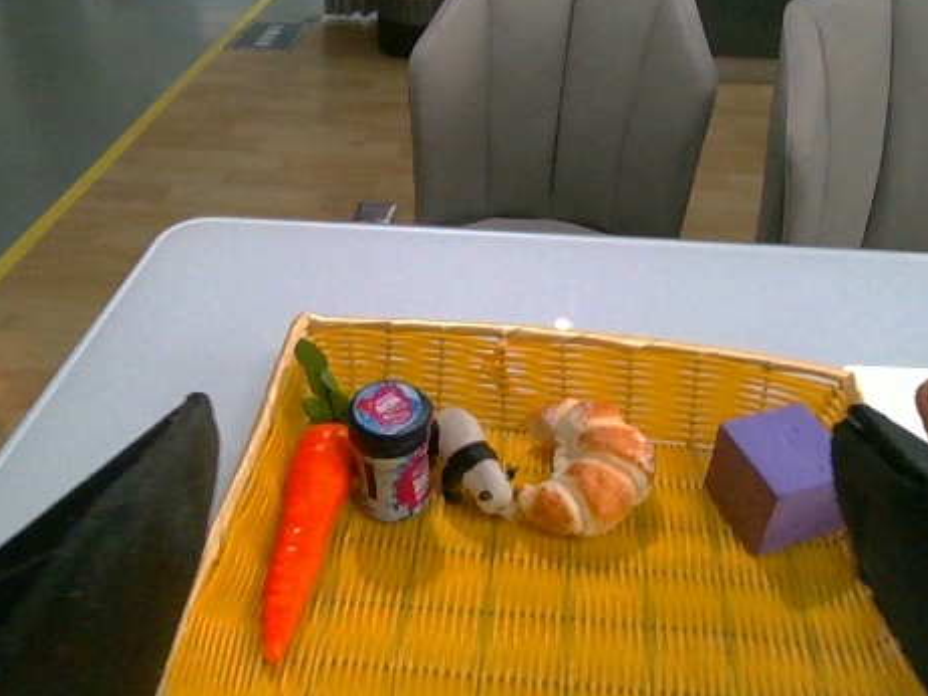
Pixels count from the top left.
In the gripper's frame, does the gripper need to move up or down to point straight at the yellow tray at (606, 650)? down
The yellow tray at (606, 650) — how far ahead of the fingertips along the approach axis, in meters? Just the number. 0.188
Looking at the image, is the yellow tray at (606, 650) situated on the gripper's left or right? right
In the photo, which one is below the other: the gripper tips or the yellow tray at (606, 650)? the yellow tray at (606, 650)
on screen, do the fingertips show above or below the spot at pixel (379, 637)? above
